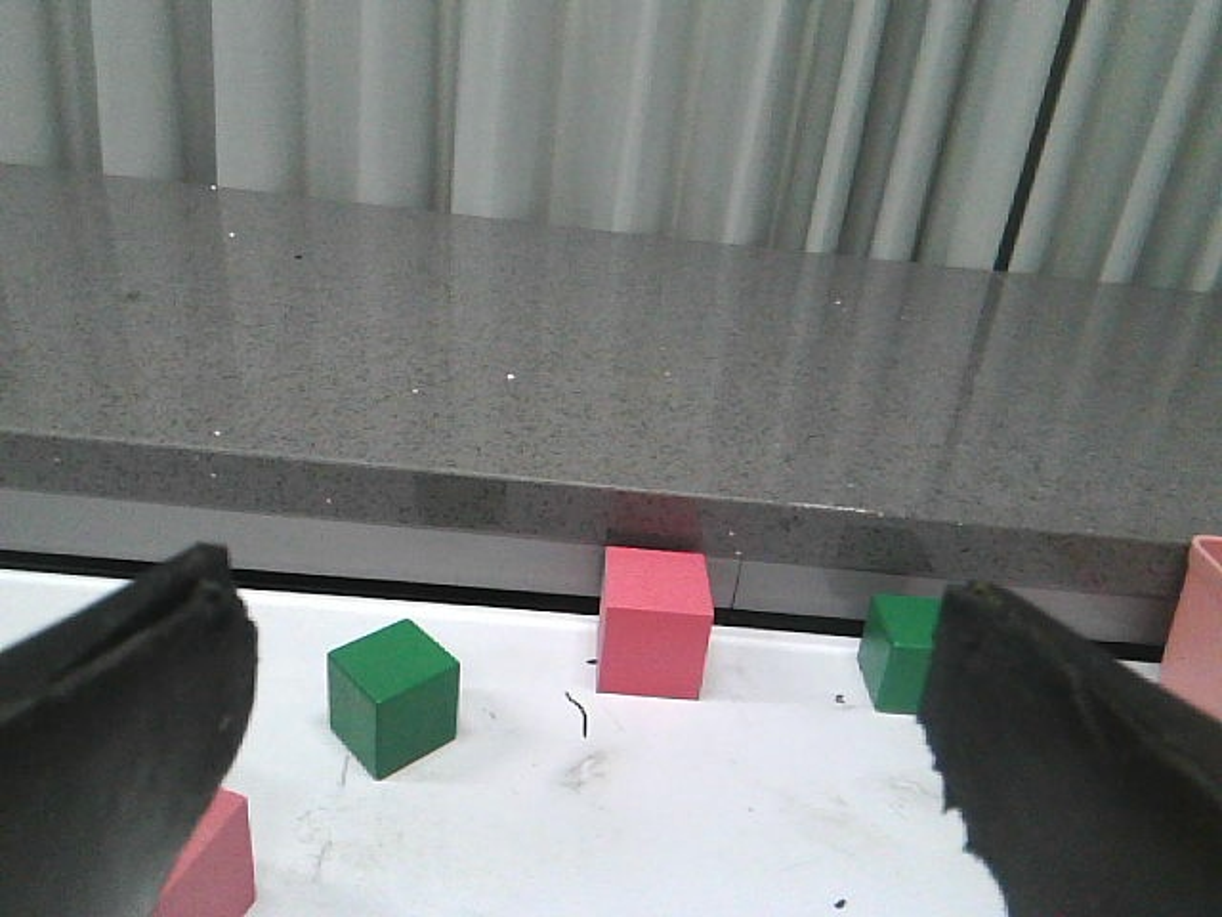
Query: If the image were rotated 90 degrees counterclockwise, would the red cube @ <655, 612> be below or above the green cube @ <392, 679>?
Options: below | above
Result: above
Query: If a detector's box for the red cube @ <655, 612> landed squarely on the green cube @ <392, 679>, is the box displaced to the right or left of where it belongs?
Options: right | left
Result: left
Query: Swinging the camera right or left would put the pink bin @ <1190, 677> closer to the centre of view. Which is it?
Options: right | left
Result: right
